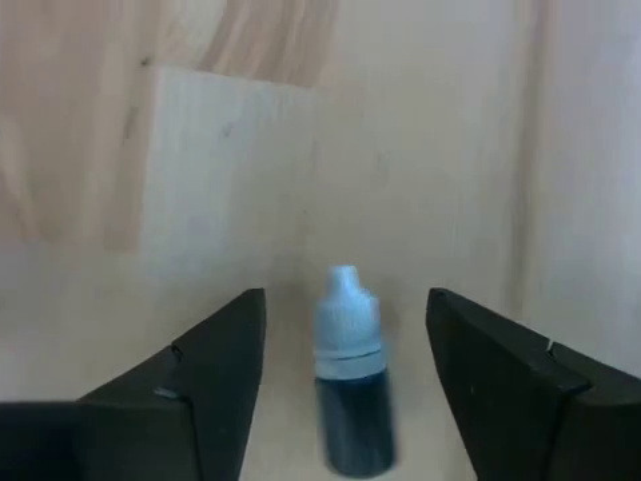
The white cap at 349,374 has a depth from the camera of 9.8 cm.
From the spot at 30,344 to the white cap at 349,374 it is 8.0 cm.
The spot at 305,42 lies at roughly 11.3 cm from the camera.
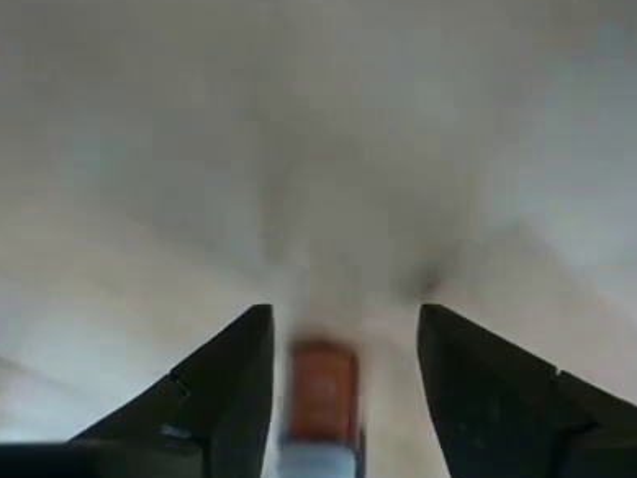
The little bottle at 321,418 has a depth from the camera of 11.5 cm.
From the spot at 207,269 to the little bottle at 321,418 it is 4.1 cm.
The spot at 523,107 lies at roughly 7.3 cm from the camera.
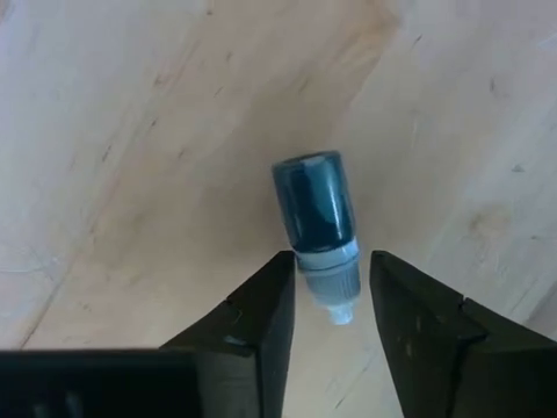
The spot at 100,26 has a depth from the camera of 10.3 cm.
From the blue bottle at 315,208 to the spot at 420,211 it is 3.6 cm.
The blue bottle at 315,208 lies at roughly 9.7 cm from the camera.
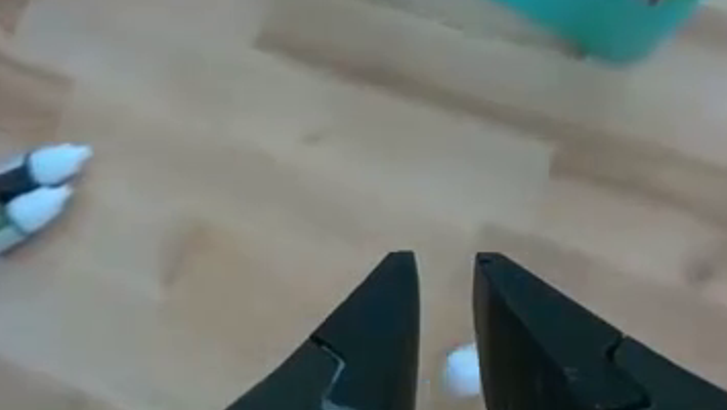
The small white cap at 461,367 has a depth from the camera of 25.2 cm.
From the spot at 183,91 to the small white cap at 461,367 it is 18.8 cm.
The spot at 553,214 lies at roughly 28.9 cm from the camera.
